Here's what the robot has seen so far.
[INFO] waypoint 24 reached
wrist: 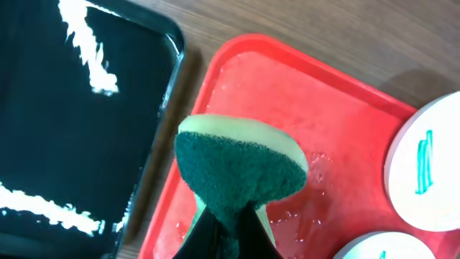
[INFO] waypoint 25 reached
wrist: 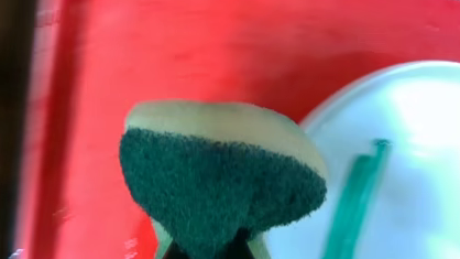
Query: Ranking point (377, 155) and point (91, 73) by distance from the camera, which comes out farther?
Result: point (377, 155)
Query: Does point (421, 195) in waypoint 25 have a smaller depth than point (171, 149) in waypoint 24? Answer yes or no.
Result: yes
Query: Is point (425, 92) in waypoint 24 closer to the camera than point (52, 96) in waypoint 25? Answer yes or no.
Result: no
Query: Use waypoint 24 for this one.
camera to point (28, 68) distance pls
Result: 0.212 metres
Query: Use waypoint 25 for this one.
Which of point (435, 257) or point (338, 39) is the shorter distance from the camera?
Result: point (338, 39)
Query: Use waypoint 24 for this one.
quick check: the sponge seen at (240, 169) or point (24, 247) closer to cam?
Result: the sponge seen at (240, 169)
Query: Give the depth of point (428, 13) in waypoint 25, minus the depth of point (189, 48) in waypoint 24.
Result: -0.045 metres
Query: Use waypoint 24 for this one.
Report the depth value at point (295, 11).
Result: 0.250 metres
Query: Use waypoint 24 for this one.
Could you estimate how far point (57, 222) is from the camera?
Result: 0.235 metres
